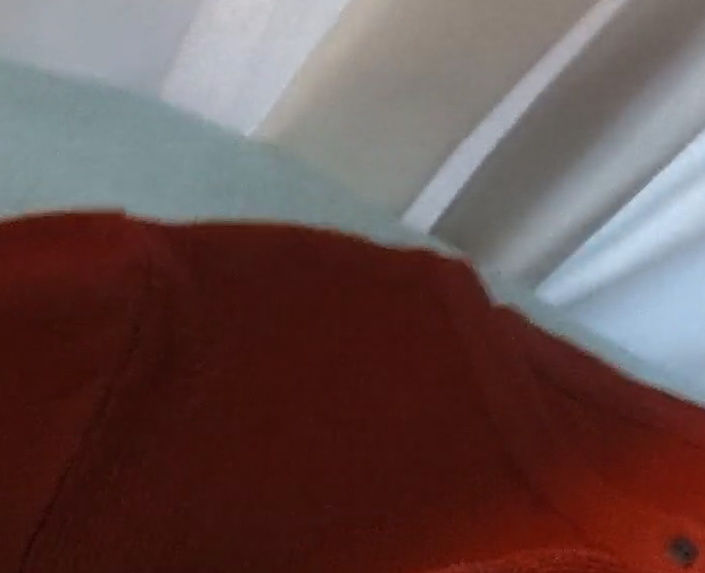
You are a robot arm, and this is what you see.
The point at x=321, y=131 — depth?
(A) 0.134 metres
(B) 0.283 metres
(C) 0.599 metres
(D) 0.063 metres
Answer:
B
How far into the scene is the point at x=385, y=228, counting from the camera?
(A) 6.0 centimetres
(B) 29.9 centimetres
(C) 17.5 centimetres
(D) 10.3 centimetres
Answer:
B
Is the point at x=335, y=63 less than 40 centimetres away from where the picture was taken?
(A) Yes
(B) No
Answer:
A
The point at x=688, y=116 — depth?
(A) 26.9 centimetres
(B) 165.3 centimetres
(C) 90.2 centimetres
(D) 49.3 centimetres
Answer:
A
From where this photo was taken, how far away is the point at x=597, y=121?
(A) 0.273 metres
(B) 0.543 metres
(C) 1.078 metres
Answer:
A
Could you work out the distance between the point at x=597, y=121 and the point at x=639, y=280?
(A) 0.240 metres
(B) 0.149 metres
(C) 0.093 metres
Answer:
C
